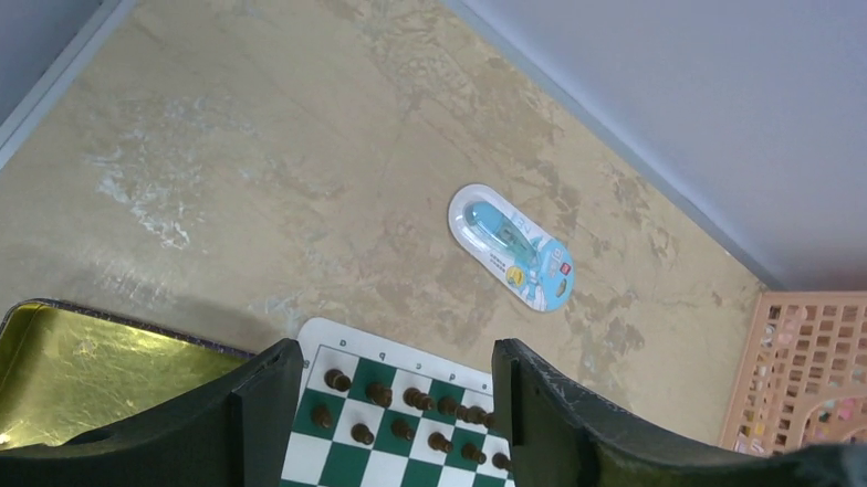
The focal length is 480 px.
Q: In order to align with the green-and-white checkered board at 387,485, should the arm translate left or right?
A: left
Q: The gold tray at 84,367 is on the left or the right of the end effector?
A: left
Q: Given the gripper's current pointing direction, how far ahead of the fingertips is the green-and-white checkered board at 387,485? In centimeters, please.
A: roughly 6cm
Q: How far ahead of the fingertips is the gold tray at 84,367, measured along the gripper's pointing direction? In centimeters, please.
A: roughly 9cm
